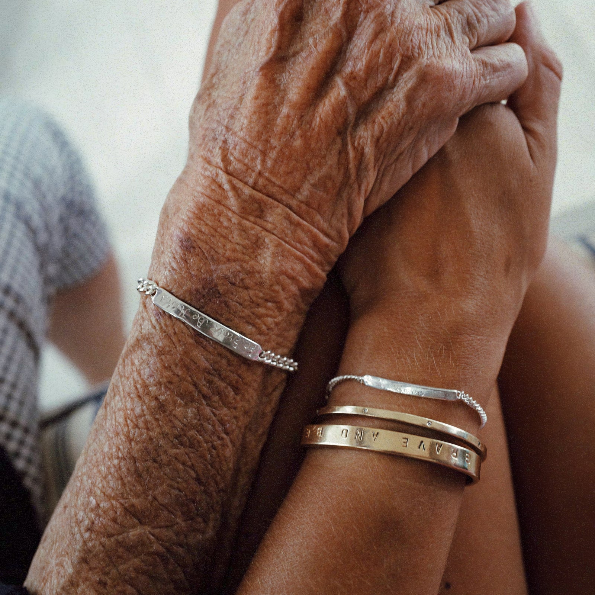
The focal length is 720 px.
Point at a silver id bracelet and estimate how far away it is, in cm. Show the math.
Location: (212, 327)
Edges: (137, 284), (294, 371)
Size in pixels = √((294 - 137)² + (371 - 284)²) = 179 px
Actual size ≈ 6.3 cm
Depth = focal length × actual size / size in pixels = 720 × 6.3 / 179 = 25.3 cm
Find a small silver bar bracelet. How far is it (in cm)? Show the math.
Location: (411, 391)
Edges: (334, 378), (482, 407)
Size in pixels = √((482 - 334)² + (407 - 378)²) = 151 px
Actual size ≈ 5.4 cm
Depth = focal length × actual size / size in pixels = 720 × 5.4 / 151 = 25.7 cm
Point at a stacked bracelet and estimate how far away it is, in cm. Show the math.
Location: (394, 446)
Edges: (303, 430), (480, 462)
Size in pixels = √((480 - 303)² + (462 - 430)²) = 180 px
Actual size ≈ 6.2 cm
Depth = focal length × actual size / size in pixels = 720 × 6.2 / 180 = 24.8 cm
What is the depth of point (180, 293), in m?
0.253
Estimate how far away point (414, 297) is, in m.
0.265
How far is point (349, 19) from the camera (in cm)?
24.9
